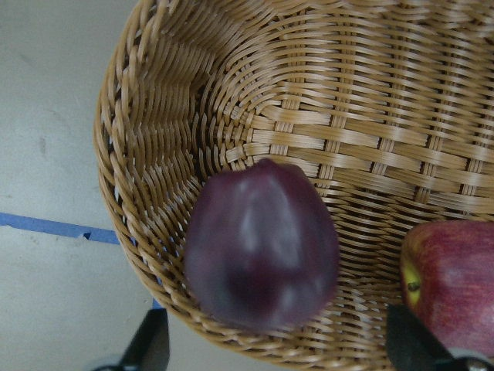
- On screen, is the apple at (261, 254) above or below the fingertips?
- above
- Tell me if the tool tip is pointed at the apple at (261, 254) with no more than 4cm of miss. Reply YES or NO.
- YES
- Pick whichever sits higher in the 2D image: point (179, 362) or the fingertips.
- the fingertips
